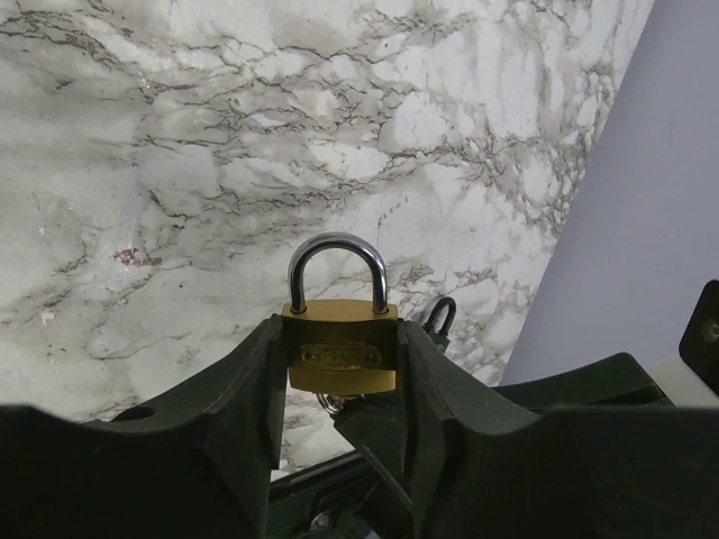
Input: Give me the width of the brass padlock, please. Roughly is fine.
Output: 0.04 m
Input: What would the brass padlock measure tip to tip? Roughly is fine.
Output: 0.05 m
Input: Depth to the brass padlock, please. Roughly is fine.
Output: 0.13 m
